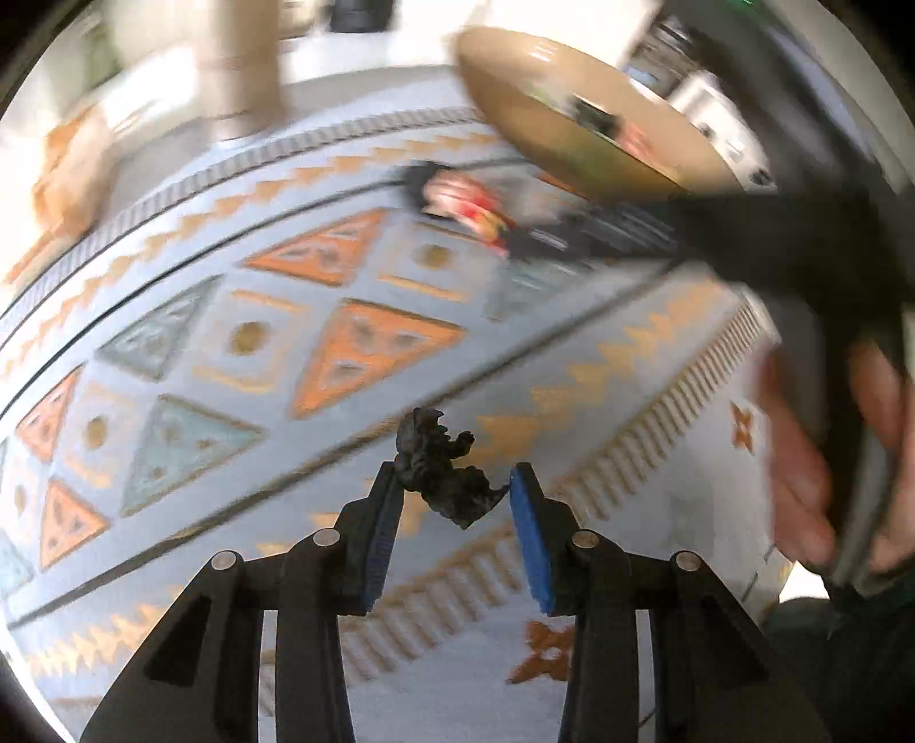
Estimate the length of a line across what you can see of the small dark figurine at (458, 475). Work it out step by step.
True size: about 4.3 cm
Endpoints: (398, 430), (496, 504)
Apparent size = sqrt((496 - 398)^2 + (504 - 430)^2) = 123 px
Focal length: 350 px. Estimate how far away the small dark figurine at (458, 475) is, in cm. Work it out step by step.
Depth = focal length * true size / apparent size = 350 * 4.3 / 123 = 12.2 cm
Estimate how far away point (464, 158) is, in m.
0.208
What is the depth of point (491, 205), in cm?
16.0
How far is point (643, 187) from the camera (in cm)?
13.6
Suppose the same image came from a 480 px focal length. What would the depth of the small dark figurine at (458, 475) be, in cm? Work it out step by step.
Depth = focal length * true size / apparent size = 480 * 4.3 / 123 = 16.8 cm
